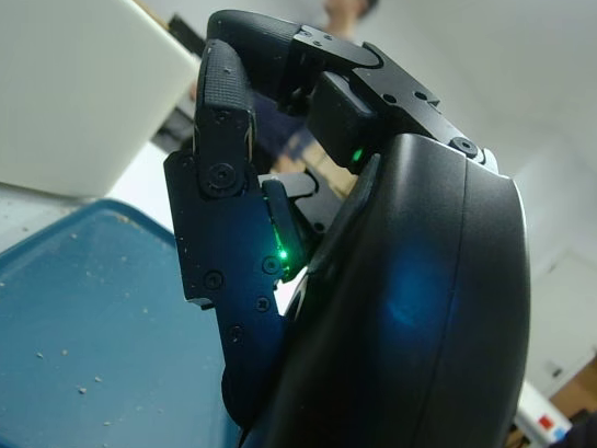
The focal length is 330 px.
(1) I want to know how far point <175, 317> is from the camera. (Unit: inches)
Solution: 9.8 in.
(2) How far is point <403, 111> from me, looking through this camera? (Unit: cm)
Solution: 9.2 cm.
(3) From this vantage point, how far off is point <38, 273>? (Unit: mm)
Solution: 193 mm.
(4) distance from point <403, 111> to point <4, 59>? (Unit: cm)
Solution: 22.2 cm.
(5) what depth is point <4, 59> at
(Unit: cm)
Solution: 17.8 cm.
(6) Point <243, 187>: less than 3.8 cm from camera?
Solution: No.
